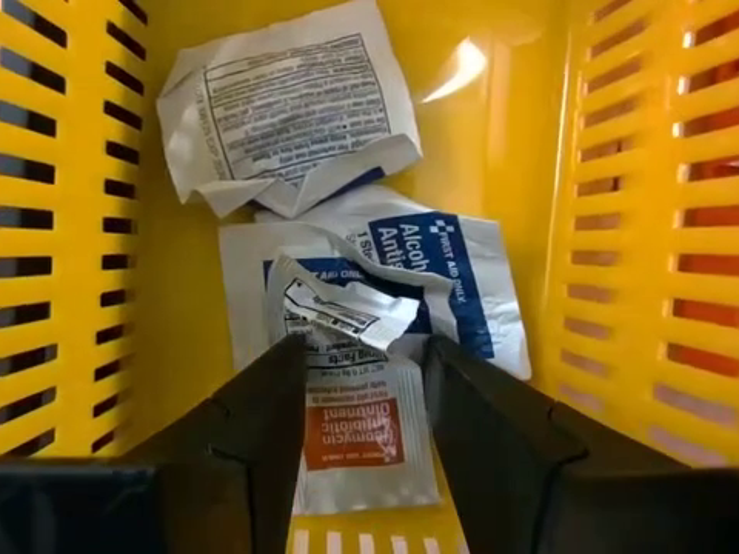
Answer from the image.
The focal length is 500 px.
What distance separates the ointment sachet at 353,439 from pixel 193,51 (inches)? Roughly is fine. Answer: About 3 inches.
What's the straight distance from pixel 561,302 over to pixel 136,248 (inches)? Roughly is fine. Answer: About 4 inches.
Estimate the camera's range to the ointment sachet at 353,439. (in inches) Roughly is fine. Answer: About 4 inches.
Give an estimate of the distance between pixel 685,128 and pixel 393,174. (in inches) Roughly is fine. Answer: About 2 inches.
Range to pixel 561,302 (inches)? Roughly is fine. Answer: About 4 inches.
